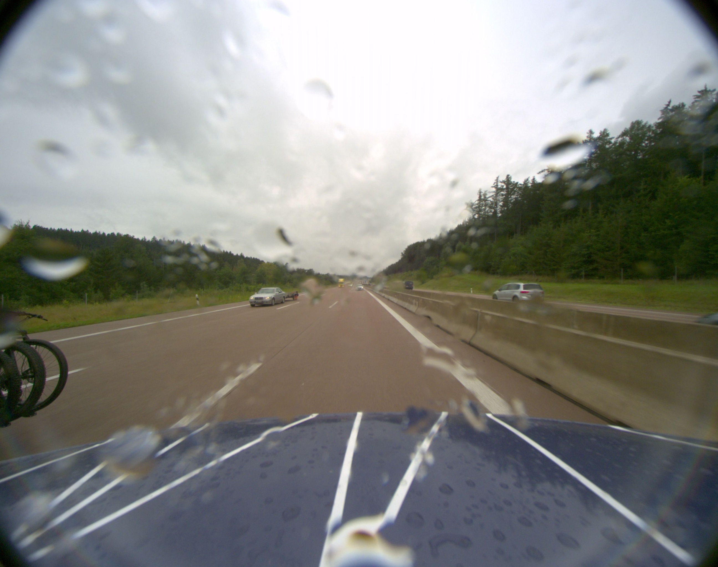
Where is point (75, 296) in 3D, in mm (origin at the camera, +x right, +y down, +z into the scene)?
(-38267, 1385, 33910)

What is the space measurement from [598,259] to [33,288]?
73.1 m

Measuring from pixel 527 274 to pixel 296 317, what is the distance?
180ft

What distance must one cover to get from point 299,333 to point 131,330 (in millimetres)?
7596

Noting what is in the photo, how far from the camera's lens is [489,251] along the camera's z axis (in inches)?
2900

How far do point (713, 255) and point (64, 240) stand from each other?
3200 inches

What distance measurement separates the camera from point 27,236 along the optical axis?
98.4 ft

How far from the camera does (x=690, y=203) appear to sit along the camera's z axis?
90.0 feet

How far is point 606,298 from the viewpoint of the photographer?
25935 mm

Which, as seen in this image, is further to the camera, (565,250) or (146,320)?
(565,250)

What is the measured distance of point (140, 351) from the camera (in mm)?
6878

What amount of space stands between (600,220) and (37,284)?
260ft

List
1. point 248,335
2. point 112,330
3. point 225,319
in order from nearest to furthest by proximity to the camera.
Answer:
point 248,335
point 112,330
point 225,319

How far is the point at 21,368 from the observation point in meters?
2.55

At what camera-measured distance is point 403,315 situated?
487 inches

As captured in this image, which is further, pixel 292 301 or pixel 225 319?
pixel 292 301

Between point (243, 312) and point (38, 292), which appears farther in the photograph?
point (38, 292)

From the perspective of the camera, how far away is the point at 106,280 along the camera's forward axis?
51266 mm

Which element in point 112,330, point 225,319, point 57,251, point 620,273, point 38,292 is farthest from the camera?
point 57,251

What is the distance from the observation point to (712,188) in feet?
87.8

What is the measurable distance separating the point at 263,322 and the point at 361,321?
4.64m

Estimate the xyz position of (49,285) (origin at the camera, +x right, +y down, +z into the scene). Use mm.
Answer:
(-38064, -107, 30853)

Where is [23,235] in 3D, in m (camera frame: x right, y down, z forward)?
(-39.73, -5.95, 29.71)
